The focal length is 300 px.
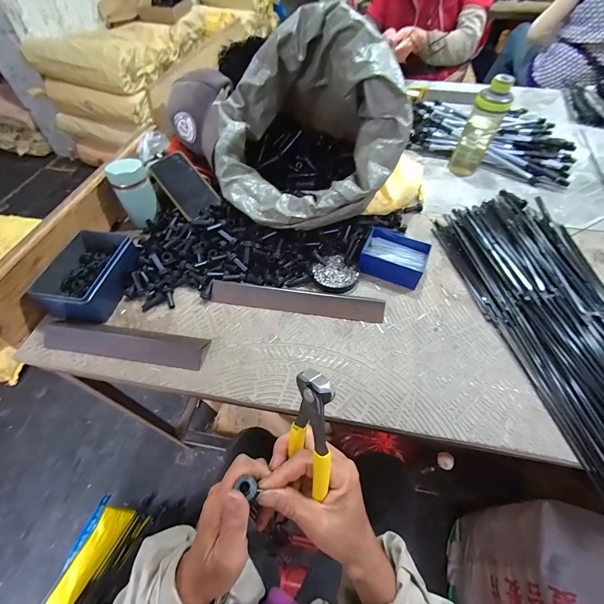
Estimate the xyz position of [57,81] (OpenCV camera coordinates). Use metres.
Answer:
(-1.620, -1.463, 1.984)

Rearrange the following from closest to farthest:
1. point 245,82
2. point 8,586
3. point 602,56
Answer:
1. point 245,82
2. point 8,586
3. point 602,56

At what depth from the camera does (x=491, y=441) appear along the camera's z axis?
14.80 inches

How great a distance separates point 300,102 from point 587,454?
0.759m

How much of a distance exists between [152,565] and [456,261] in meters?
0.615

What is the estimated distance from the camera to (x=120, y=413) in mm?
1247

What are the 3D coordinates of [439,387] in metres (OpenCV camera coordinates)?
(0.194, 0.120, 0.422)

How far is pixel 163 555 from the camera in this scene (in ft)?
0.923

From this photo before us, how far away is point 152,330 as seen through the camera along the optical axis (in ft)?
1.570

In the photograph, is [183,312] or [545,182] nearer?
[183,312]

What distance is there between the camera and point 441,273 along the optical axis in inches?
22.02

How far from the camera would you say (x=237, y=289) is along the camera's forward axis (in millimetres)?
502

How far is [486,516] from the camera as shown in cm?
85.3

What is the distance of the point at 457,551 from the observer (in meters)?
0.895

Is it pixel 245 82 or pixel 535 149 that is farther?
pixel 535 149

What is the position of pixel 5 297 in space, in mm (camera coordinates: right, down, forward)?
(-425, -7, 428)

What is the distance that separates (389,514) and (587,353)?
1.325 ft

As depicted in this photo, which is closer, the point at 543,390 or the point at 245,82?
the point at 543,390

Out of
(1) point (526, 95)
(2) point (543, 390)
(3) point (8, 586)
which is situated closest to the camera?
(2) point (543, 390)

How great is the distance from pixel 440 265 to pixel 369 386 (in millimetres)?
295

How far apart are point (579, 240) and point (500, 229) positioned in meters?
0.200

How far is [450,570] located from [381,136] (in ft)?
3.871

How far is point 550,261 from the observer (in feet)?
1.728
